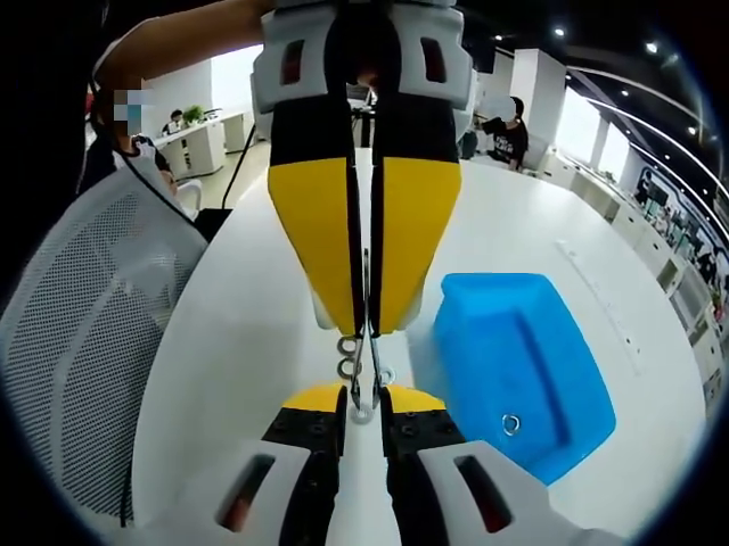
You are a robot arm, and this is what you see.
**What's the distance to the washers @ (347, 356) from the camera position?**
Depth: 18.1 cm.

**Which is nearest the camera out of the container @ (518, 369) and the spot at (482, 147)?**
the container @ (518, 369)

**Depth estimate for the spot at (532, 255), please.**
Close to 30.6 cm.

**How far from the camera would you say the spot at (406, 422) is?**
Approximately 7.3 cm.

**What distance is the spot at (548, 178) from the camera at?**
I'd estimate 234.3 cm.

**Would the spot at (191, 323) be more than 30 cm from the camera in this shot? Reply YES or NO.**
NO

